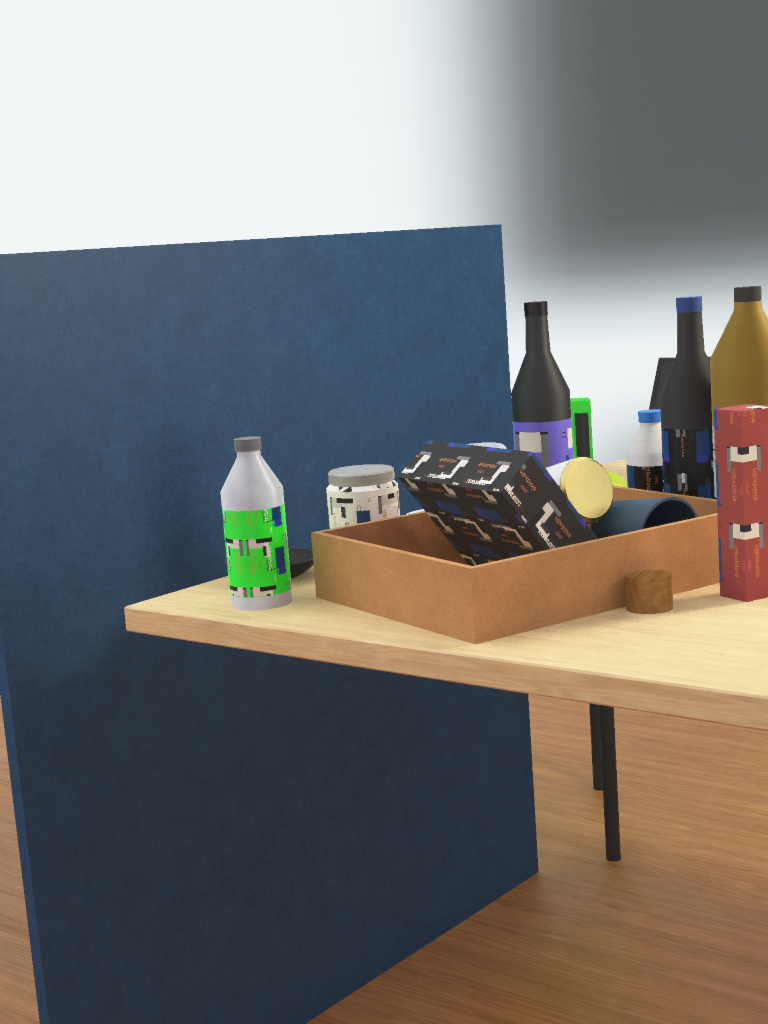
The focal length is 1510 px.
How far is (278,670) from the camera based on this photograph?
2271 millimetres

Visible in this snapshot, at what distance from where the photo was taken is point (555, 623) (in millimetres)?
1512

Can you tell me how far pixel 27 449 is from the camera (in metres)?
1.89

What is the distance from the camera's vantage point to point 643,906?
2685mm

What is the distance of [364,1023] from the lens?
7.711ft

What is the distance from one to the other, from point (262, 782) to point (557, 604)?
2.898ft

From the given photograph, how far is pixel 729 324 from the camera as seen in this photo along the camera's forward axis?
169.4 centimetres

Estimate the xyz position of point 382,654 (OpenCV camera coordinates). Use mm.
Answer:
(-1, 141, 1493)

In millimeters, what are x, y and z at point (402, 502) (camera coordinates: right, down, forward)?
(30, -16, 2481)

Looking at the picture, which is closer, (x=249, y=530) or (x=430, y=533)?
(x=249, y=530)

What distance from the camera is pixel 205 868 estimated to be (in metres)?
2.17

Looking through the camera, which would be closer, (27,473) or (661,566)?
(661,566)

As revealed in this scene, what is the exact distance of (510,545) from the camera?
64.29 inches

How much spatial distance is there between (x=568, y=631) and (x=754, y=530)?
0.23m

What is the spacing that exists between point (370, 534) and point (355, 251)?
76.2 centimetres

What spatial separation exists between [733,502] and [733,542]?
4.2 cm

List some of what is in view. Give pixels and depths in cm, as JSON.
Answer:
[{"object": "box", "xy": [742, 500], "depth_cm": 152.6}]

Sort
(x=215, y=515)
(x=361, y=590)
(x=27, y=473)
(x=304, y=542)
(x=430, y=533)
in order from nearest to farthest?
(x=361, y=590), (x=430, y=533), (x=27, y=473), (x=215, y=515), (x=304, y=542)
